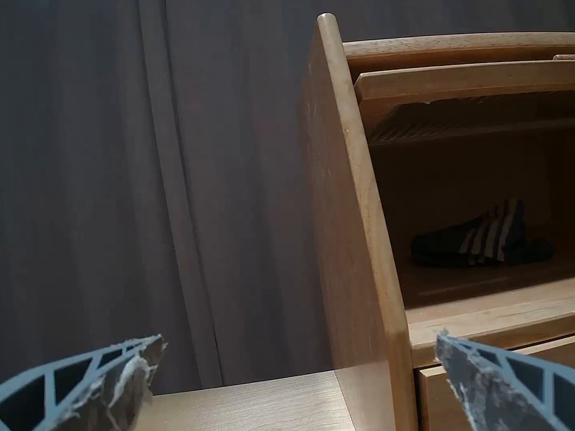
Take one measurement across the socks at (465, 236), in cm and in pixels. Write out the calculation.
Actual span ≈ 11.9 cm
Endpoints: (411, 241), (526, 231)
Apparent span = √((526 - 411)² + (241 - 231)²) = 115 px
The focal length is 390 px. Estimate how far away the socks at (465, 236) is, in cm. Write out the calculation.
Depth = focal length · actual span / apparent span = 390 · 11.9 / 115 = 40.4 cm
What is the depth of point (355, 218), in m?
0.251
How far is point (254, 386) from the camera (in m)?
0.585
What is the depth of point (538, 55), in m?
0.292
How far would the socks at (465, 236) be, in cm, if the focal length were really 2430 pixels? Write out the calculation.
Depth = focal length · actual span / apparent span = 2430 · 11.9 / 115 = 251.5 cm
